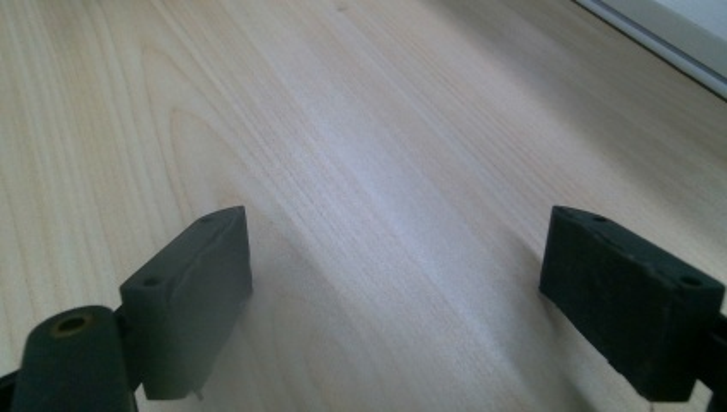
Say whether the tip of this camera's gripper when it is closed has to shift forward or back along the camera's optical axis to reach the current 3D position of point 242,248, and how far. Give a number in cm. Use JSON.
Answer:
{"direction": "back", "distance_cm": 2.9}

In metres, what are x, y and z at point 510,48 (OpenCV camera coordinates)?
(0.058, -0.062, 0.147)

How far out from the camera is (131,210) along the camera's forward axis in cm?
11.2

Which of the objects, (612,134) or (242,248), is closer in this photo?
(242,248)

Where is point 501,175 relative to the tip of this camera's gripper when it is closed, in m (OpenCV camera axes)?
(0.035, -0.016, 0.005)

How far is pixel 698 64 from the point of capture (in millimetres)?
133

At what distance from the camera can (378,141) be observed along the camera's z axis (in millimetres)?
124

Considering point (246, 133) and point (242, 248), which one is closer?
point (242, 248)

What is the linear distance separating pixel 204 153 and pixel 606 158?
131 mm

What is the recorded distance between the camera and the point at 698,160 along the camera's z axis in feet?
0.393

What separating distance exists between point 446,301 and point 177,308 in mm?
65

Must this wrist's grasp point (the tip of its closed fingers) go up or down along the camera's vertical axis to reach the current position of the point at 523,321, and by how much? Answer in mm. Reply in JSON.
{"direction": "down", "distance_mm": 23}

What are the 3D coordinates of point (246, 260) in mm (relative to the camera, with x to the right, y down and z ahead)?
(-27, 13, 86)

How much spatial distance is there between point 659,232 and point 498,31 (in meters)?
0.096

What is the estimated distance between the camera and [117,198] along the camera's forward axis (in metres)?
0.114

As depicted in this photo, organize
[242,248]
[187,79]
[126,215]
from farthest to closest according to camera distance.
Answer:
1. [187,79]
2. [126,215]
3. [242,248]

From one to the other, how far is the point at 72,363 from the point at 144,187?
0.078 meters

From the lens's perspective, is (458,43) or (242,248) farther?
(458,43)

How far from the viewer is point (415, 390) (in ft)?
0.288

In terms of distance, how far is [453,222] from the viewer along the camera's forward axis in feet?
0.360

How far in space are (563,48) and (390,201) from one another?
9.9 cm

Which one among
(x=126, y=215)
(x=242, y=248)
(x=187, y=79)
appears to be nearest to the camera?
(x=242, y=248)

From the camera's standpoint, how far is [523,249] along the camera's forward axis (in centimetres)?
10.5

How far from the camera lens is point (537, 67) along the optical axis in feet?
0.464

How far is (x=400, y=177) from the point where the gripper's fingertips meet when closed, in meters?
0.016

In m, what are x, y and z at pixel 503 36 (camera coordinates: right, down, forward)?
(0.057, -0.068, 0.150)

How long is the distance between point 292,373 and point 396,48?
0.121 metres
